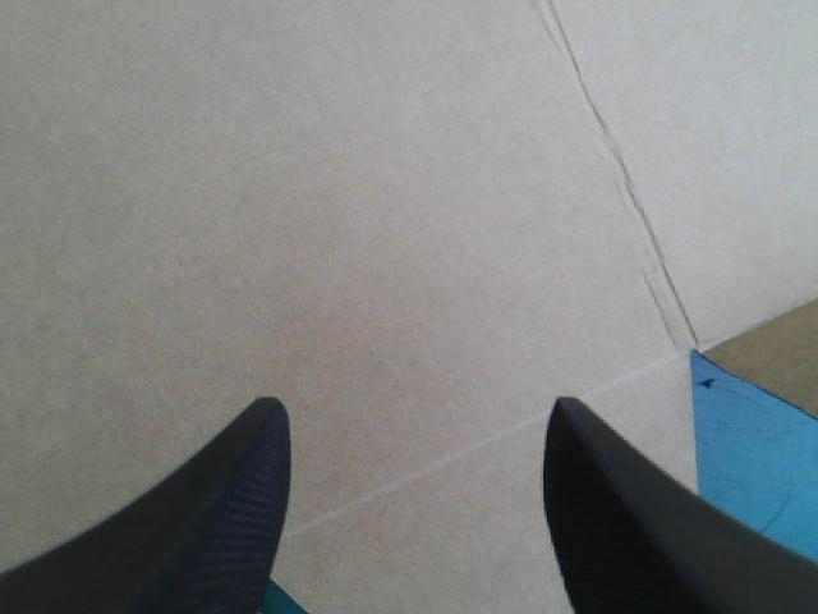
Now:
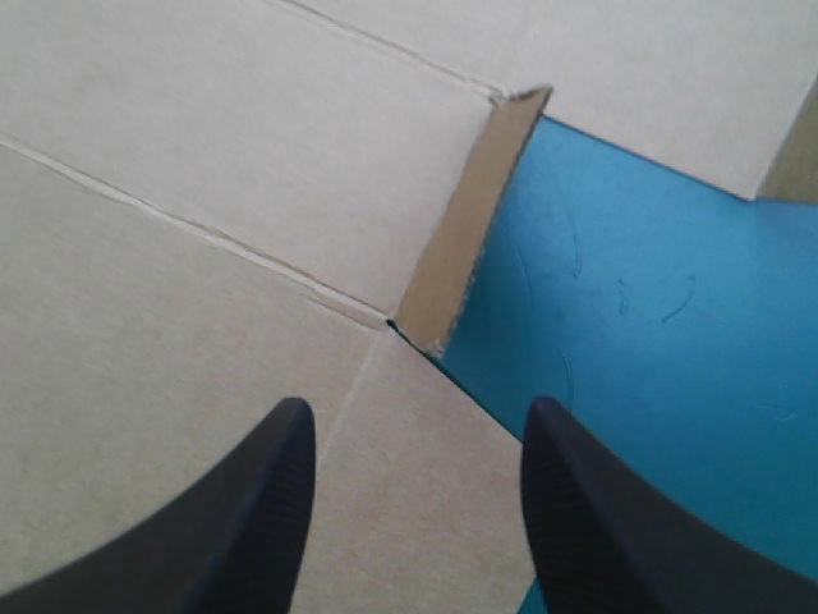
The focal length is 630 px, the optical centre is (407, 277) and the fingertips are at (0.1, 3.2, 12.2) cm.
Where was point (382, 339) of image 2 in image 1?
[674, 361]
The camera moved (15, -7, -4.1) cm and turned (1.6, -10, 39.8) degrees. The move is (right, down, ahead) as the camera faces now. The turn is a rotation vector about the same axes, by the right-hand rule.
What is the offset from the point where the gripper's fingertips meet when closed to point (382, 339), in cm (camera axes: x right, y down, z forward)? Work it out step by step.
Same point in image 1: (674, 361)
Lens distortion: small
With the camera's turn undone = (674, 361) rotated by (-1.6, 10, -39.8) degrees = (804, 138)
Parallax in x = 804 - 382 = 422 px
Pixels from centre = 804 - 407 = 397 px
Depth = (focal length × move right - pixels from centre × move ahead) / parallax = (630 × 15 - 397 × (-4.1)) / 422 = (9450 - (-1627.7)) / 422 = 11077.7 / 422 = 26.3 cm
Right of the camera = (x - centre x) × depth / focal length = (382 - 407) × 26.3 / 630 = -1.0 cm
Down from the camera = (y - centre y) × depth / focal length = (339 - 277) × 26.3 / 630 = 2.6 cm
From the fingertips = (right, down, depth) - fingertips = (-1.0, 2.6, 26.3) - (0.1, 3.2, 12.2) = (-1.1, -0.6, 14.1) cm
Between the fingers? no
